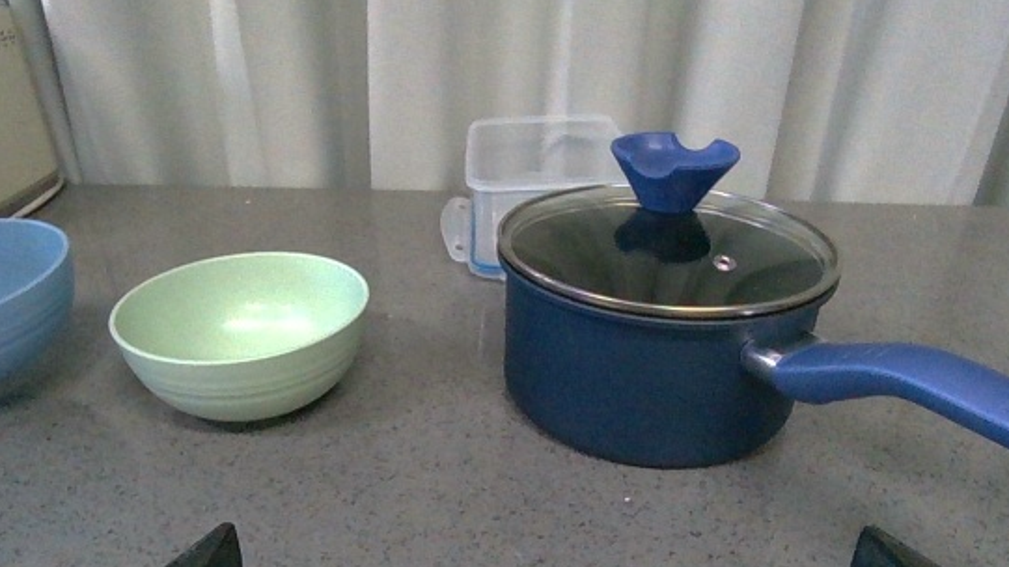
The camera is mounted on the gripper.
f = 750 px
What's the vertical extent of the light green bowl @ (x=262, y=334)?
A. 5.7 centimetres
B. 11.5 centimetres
A.
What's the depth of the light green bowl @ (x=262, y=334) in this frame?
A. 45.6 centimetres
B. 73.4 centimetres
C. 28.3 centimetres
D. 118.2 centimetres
A.
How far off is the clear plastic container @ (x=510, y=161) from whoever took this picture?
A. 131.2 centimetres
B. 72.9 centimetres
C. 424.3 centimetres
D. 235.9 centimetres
B.
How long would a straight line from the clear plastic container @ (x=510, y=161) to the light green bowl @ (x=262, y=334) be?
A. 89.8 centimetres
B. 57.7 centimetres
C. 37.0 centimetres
C.
